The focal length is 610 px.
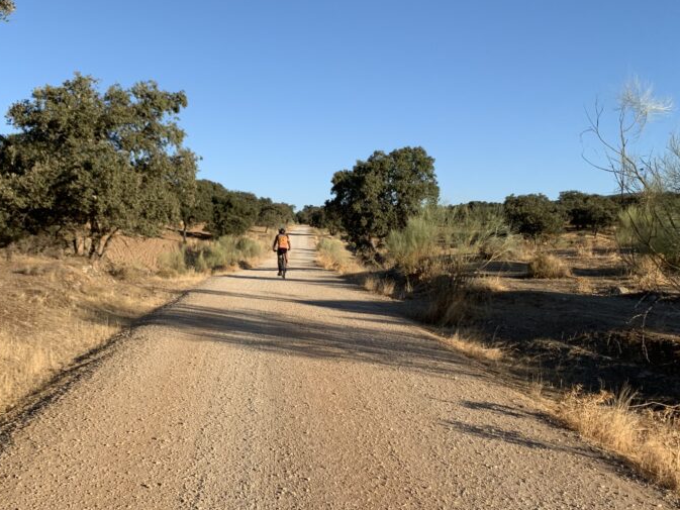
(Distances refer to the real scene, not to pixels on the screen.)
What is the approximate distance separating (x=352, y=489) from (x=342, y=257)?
32.2 meters

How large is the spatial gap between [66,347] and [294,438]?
5.20m

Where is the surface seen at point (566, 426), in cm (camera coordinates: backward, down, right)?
(-581, 164, 214)

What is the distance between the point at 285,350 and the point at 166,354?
1.72 metres

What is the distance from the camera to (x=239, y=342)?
9.08 metres

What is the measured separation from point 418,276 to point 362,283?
266 cm

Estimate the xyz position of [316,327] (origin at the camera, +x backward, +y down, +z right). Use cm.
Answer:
(-1092, 132, -43)

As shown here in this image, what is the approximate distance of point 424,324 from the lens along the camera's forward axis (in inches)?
520

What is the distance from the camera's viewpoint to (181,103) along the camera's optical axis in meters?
22.4

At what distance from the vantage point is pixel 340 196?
119ft

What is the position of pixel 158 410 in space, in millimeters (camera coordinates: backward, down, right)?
(-5523, 1456, -1703)

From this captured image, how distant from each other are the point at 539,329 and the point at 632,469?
23.8 feet

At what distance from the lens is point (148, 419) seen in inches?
206

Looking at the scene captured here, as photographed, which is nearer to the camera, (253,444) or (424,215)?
(253,444)

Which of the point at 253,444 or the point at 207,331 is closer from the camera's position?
the point at 253,444

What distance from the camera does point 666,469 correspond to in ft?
14.9

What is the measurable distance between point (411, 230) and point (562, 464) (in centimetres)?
1777

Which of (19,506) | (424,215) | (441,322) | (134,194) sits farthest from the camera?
(424,215)

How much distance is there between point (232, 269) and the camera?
2751cm

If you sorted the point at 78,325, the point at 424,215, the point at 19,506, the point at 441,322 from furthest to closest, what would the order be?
the point at 424,215 → the point at 441,322 → the point at 78,325 → the point at 19,506

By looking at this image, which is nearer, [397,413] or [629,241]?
[397,413]

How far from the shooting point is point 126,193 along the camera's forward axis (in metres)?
19.0

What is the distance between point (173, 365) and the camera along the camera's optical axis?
7.33 m
